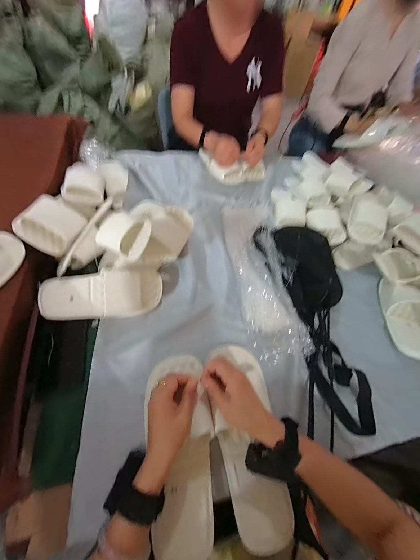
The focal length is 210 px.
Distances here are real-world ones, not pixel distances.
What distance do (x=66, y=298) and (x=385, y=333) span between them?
715mm

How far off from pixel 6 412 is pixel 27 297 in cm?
18.5

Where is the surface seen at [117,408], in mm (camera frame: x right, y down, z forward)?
(-161, 225, 371)

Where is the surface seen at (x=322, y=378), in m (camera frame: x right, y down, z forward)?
(0.226, 0.198, 0.427)

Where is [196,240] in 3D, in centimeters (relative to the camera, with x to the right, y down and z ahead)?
(-3.8, -10.8, 58.6)

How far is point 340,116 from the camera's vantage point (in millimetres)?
989

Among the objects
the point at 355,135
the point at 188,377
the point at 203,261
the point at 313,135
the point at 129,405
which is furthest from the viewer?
the point at 313,135

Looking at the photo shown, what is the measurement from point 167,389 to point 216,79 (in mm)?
1085

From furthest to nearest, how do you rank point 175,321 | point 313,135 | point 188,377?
point 313,135 > point 175,321 > point 188,377

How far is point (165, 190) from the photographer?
0.679 metres

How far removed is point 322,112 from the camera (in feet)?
3.355

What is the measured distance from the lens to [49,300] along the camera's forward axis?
0.417 m

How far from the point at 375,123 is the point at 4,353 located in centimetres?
140.6

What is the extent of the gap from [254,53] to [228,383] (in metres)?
1.082

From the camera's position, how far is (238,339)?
465mm

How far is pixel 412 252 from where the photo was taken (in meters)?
0.578

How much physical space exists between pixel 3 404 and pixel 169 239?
0.393 m

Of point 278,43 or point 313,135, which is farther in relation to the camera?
point 313,135

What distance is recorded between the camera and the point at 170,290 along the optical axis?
0.502 meters

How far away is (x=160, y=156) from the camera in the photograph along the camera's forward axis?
80.4 cm

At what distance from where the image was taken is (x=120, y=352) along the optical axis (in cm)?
41.5

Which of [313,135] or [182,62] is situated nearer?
[182,62]

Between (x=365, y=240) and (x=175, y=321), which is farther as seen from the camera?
(x=365, y=240)
